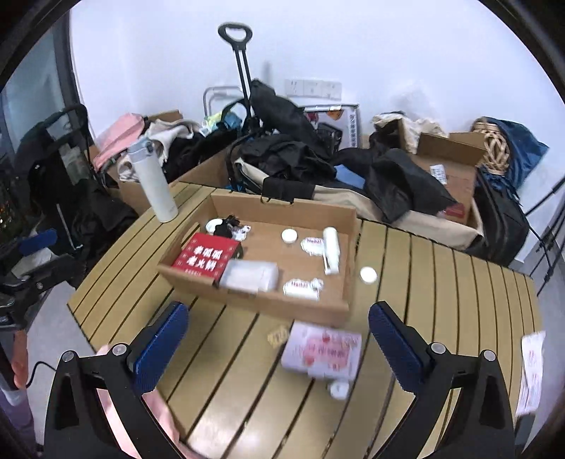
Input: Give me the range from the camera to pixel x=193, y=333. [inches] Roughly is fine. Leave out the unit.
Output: 12
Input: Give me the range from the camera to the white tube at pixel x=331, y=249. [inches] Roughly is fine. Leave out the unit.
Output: 15
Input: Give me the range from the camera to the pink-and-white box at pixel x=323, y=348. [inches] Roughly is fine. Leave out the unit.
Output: 11
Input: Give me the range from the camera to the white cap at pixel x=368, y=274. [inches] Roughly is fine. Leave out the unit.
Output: 14
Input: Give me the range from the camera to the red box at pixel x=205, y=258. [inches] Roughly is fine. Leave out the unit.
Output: 15
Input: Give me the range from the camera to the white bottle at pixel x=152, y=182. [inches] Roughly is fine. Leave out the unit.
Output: 17
